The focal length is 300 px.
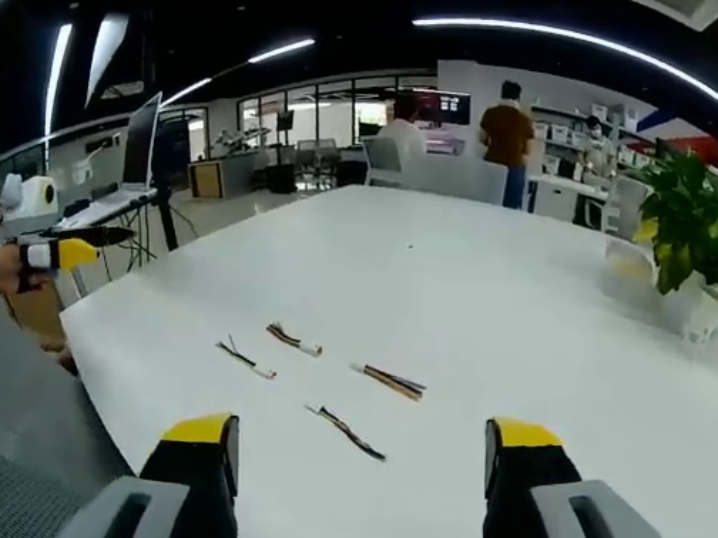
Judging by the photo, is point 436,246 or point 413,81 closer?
point 436,246

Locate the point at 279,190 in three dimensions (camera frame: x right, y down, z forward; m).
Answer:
(-1.317, -1.342, 4.835)

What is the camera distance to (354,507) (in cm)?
16.9

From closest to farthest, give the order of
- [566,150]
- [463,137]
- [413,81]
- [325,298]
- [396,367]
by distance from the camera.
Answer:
[396,367] < [325,298] < [463,137] < [566,150] < [413,81]

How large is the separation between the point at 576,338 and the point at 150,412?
0.534 meters

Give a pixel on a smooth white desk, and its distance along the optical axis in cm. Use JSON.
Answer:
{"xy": [530, 299], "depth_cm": 43.0}

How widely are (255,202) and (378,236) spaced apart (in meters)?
3.991

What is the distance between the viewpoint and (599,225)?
2265 millimetres

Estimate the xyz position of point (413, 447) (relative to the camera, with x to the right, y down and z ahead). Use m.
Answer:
(0.047, 0.149, 0.217)

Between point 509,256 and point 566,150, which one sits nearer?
point 509,256

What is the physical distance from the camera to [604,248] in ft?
2.225

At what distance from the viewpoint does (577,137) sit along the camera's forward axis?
4.133 meters

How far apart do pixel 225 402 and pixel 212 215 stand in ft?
13.268

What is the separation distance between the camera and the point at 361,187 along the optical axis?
125.5 centimetres

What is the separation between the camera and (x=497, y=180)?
1.048 metres

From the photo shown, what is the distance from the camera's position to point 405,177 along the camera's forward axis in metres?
1.280

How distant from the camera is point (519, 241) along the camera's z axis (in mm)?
679

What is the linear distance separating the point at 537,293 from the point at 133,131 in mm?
1078
